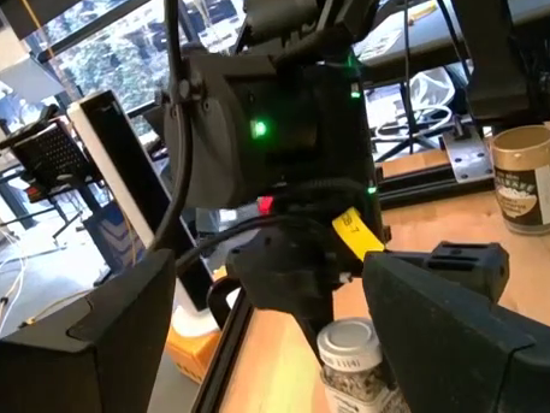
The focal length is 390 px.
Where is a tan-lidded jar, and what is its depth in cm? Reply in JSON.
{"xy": [525, 147], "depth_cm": 41.9}
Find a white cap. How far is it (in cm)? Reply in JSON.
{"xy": [348, 341], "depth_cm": 27.0}
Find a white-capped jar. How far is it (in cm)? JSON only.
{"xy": [359, 394], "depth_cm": 26.3}
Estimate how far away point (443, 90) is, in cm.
247.7
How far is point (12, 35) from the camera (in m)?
3.52
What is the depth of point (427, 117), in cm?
256.4
